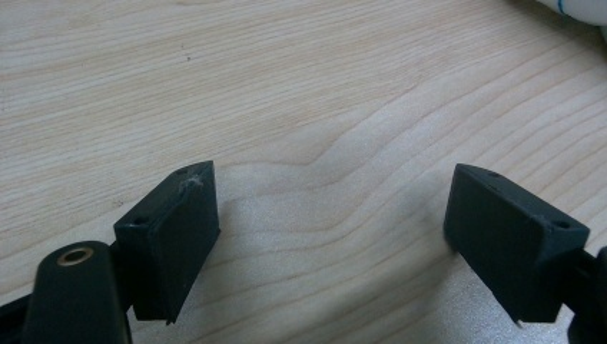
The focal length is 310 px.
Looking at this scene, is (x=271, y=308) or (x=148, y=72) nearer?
(x=271, y=308)

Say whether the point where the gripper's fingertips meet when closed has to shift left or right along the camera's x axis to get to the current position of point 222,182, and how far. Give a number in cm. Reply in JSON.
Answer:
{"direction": "left", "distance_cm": 3.8}

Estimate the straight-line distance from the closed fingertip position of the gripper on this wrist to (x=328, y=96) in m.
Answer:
0.04

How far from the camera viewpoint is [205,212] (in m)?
0.08

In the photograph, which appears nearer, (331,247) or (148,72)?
(331,247)

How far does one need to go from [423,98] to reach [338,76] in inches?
1.42

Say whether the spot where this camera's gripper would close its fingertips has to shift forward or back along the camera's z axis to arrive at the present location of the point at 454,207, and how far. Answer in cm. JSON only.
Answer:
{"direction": "back", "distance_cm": 2.8}

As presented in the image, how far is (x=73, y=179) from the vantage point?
11.1 centimetres

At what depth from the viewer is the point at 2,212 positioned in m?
0.10

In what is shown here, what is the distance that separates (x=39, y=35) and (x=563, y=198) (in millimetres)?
229

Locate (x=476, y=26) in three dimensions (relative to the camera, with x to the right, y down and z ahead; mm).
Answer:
(82, -70, 147)

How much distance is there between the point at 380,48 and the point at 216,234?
10.7 cm

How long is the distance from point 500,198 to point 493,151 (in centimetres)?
5.4

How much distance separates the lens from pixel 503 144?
11.7cm

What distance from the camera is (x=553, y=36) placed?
0.473 ft

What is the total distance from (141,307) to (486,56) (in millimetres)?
159

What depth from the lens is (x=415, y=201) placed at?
0.11 meters

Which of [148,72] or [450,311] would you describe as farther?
[148,72]

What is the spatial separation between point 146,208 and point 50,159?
7.9cm

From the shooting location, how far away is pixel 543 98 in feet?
0.42

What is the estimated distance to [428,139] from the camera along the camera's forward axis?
118 mm

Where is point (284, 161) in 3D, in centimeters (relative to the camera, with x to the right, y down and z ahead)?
(-0.7, -0.4, 11.4)

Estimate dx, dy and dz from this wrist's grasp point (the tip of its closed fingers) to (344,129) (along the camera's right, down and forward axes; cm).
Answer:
(0.6, -2.4, 0.7)

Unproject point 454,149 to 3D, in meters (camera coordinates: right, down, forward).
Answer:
(0.056, -0.008, 0.116)

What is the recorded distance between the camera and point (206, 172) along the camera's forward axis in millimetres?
83
